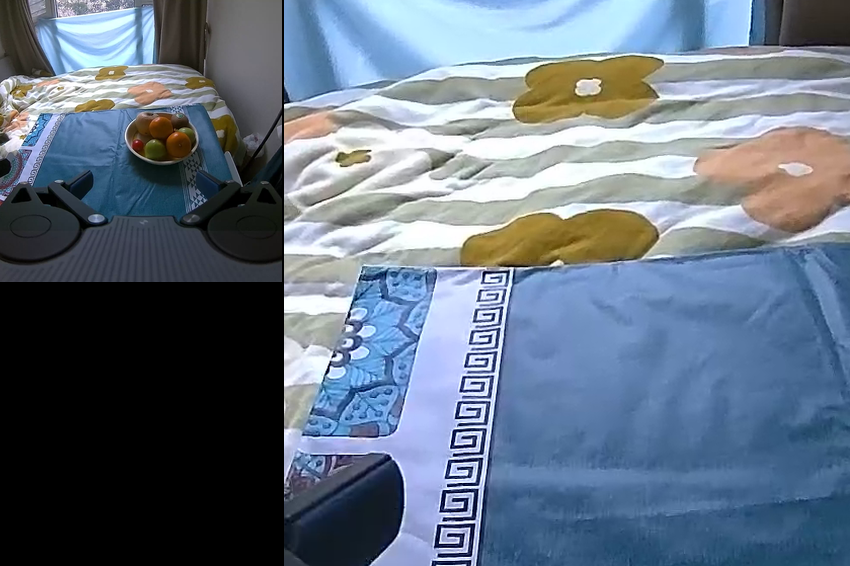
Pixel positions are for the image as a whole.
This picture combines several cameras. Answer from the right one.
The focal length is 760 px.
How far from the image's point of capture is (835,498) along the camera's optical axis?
1.320 ft

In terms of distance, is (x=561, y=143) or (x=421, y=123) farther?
(x=421, y=123)

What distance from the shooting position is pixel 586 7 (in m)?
1.776

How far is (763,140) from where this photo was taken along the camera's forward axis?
3.902ft

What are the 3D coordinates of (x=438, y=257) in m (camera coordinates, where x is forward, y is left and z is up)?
(1.034, 0.178, 0.035)

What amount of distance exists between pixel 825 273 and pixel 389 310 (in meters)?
0.351

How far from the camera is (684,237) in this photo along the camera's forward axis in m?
0.996

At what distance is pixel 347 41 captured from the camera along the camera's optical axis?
1.801m

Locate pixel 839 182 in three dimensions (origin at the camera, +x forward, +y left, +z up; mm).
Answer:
(1070, -404, 151)

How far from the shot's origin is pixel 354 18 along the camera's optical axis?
5.808 ft

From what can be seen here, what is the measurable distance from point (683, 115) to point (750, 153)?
18.6 centimetres

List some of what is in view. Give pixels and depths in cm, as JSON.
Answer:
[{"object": "floral duvet", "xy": [496, 182], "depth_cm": 119.6}]

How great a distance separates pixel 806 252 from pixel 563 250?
44.3cm

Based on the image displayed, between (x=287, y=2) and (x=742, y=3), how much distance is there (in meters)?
1.160

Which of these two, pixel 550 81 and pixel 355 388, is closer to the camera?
pixel 355 388

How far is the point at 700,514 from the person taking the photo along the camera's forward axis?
16.02 inches

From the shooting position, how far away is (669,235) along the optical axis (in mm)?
1003

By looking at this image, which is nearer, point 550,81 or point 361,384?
point 361,384
